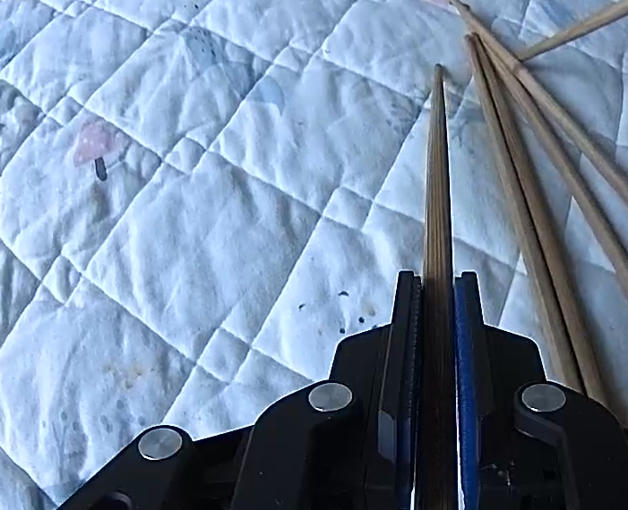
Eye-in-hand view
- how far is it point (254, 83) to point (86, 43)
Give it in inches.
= 4.4
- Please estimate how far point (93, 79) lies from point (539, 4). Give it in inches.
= 10.5
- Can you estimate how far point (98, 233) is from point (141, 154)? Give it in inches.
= 1.7
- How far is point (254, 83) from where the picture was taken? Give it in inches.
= 10.3
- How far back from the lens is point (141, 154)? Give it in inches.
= 9.5
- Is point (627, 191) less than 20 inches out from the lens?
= yes
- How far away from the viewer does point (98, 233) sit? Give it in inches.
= 8.7
